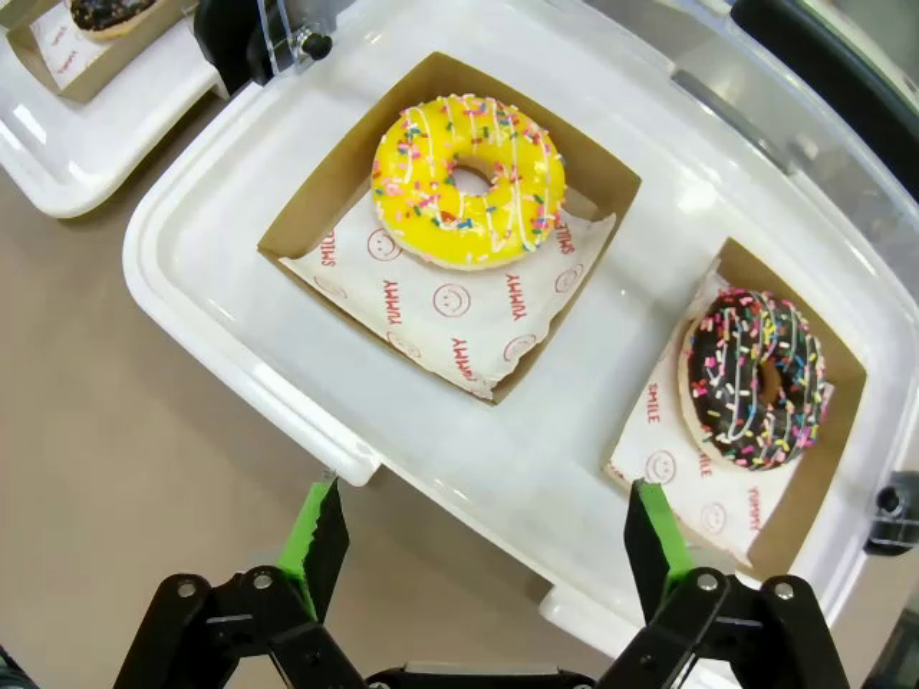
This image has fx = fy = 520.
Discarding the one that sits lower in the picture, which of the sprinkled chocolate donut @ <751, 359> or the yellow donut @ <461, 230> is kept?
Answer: the yellow donut
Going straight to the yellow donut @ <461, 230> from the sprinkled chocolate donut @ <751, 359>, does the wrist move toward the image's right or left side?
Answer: left
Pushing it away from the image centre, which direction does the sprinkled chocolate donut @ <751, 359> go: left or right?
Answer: right
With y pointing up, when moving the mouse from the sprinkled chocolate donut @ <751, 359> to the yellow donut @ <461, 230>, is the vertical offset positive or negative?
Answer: positive
